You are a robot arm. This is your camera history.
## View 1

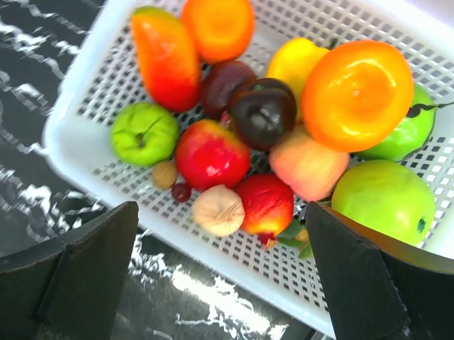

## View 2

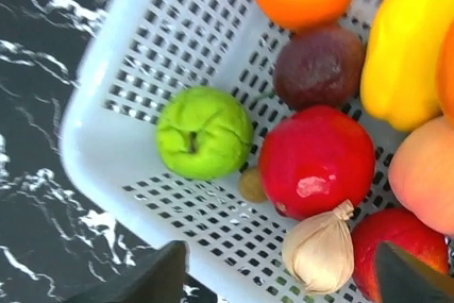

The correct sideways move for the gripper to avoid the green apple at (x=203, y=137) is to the right.
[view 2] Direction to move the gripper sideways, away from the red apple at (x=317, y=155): left.
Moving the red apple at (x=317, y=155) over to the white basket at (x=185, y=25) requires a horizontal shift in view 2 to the left.
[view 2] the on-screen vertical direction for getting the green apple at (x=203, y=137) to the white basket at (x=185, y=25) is up
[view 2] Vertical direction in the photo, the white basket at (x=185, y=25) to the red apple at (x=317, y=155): down.
